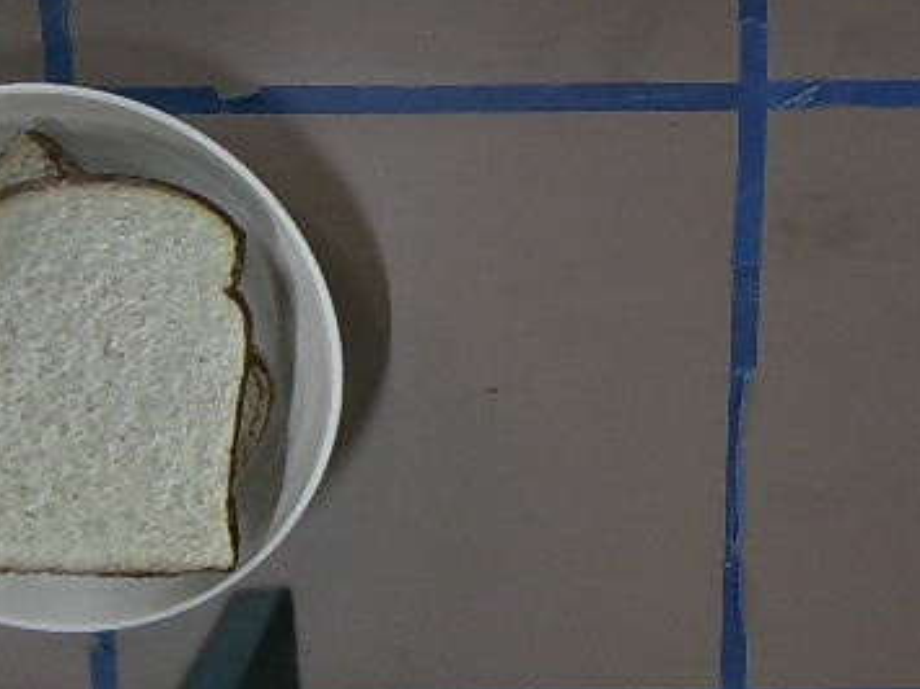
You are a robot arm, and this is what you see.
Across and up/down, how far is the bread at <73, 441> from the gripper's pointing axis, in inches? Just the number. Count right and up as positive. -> [-7.0, -2.1]
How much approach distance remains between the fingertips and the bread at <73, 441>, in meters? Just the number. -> 0.238
